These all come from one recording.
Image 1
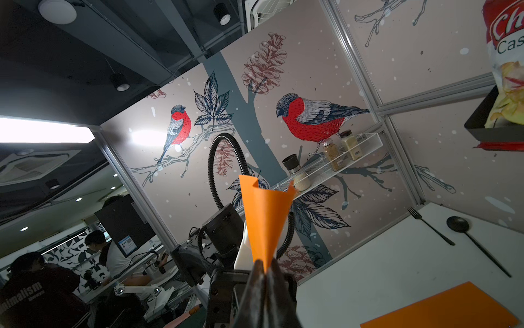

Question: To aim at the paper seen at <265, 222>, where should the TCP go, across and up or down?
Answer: Shift it 0.1cm to the right and 2.7cm up.

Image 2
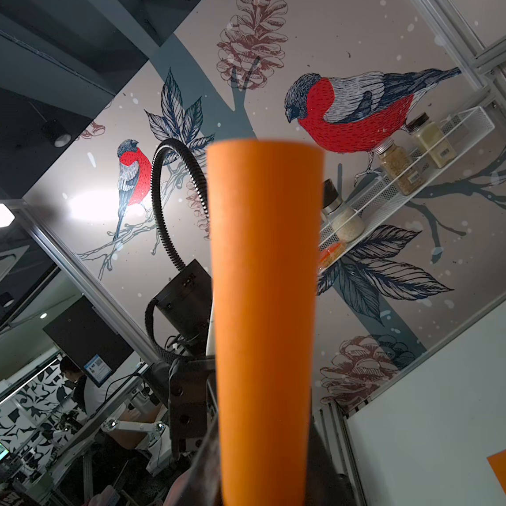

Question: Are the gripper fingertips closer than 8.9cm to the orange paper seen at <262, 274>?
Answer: Yes

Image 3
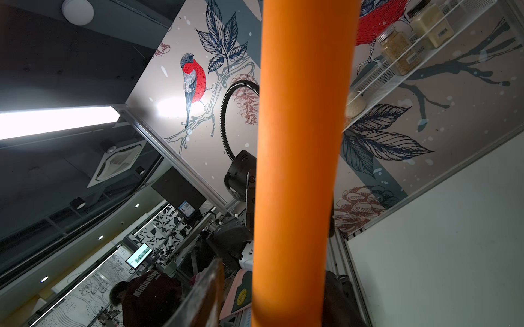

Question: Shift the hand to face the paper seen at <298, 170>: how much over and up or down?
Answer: Slide 1.0cm to the right and 6.1cm up.

